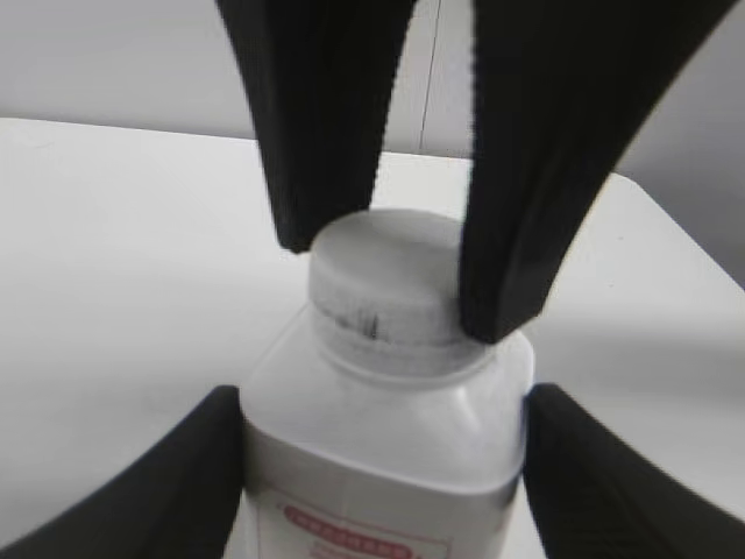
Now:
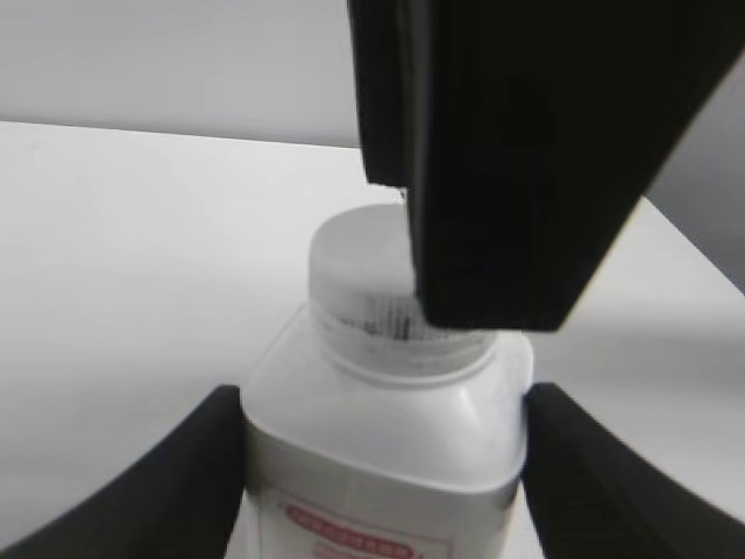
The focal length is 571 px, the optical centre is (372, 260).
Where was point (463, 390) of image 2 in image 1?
[462, 391]
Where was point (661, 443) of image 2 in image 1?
[667, 450]
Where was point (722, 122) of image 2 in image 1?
[734, 128]
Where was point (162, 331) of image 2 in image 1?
[167, 328]
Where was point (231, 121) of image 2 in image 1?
[240, 121]
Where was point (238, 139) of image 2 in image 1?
[247, 138]
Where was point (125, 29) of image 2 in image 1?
[136, 28]
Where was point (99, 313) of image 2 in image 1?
[105, 310]
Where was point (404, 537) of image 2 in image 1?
[401, 539]
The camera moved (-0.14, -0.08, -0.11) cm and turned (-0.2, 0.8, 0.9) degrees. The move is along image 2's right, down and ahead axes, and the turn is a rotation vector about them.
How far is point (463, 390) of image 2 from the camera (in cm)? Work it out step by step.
Match in image 1: (462, 391)
Lens distortion: small
Without the rotation = (462, 391) rotated by (0.2, -0.8, -0.9) degrees = (456, 387)
Parallax in x = 456 - 463 = -7 px, too small to triangulate
Estimated depth: about 10.7 cm
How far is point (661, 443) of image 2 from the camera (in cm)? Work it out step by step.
Match in image 1: (667, 450)
Lens distortion: small
Without the rotation = (667, 450) rotated by (0.2, -0.8, -0.9) degrees = (660, 442)
Parallax in x = 660 - 661 = -1 px, too small to triangulate
Estimated depth: about 24.3 cm
